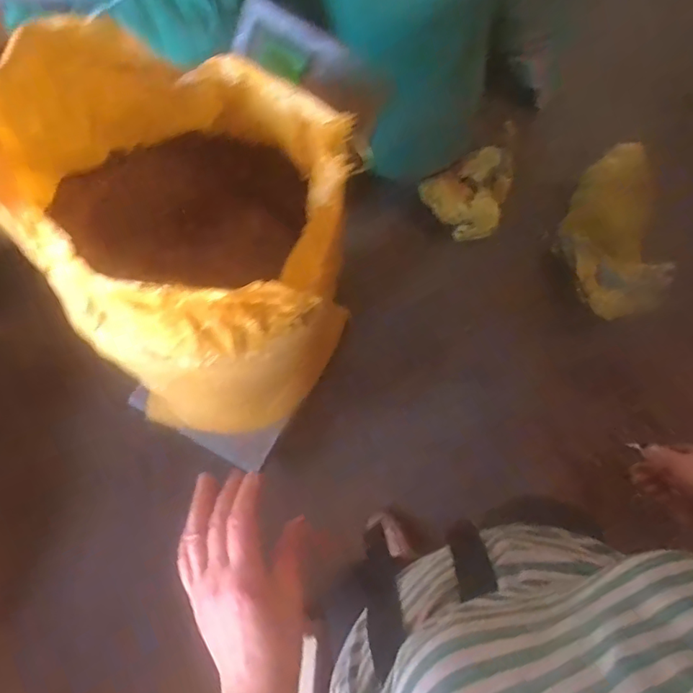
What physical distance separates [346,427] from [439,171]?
2.700 ft

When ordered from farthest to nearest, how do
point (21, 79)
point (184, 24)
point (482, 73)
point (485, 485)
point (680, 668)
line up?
point (485, 485) → point (482, 73) → point (184, 24) → point (21, 79) → point (680, 668)

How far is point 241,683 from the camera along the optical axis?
337 millimetres

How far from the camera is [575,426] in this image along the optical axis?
4.194 ft

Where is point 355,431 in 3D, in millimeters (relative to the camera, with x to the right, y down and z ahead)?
(29, 269, 1566)

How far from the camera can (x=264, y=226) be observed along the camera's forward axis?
83.0 cm

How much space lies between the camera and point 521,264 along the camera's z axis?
150.1cm

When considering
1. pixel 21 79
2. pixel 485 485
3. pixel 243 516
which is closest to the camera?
pixel 243 516

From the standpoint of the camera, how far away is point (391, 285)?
5.829ft

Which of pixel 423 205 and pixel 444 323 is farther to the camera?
pixel 444 323

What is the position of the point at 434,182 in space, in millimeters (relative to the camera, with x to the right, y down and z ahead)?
(262, -490, 1476)

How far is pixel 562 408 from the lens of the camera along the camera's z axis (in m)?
1.302

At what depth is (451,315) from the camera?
171.3 cm

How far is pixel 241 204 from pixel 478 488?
43.73 inches

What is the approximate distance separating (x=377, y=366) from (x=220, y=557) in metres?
1.397

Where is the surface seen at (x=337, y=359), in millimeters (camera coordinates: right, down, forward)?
(-29, 41, 1603)

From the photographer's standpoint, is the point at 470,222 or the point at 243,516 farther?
the point at 470,222

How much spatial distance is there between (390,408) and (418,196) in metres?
0.673

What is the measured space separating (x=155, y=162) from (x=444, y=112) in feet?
2.909

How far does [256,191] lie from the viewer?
0.794 metres

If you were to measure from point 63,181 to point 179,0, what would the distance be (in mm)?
515

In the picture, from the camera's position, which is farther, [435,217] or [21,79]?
[435,217]

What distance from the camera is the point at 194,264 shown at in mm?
847
